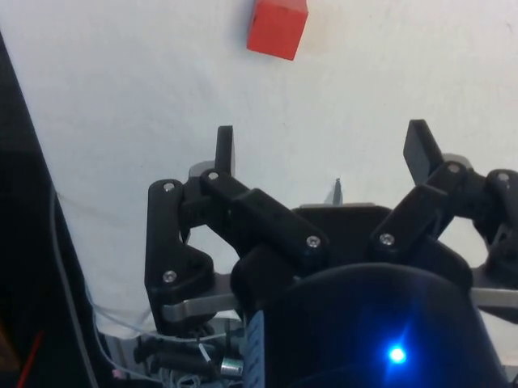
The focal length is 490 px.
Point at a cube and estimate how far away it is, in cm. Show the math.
Location: (277, 27)
Endpoints: (250, 20), (303, 31)
Apparent span = √((303 - 250)² + (31 - 20)²) = 54 px
Real span ≈ 5.2 cm
Distance from the camera = focal length × real span / apparent span = 490 × 5.2 / 54 = 47.2 cm
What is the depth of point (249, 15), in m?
0.52
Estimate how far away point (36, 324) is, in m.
1.34
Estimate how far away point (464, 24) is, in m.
0.52
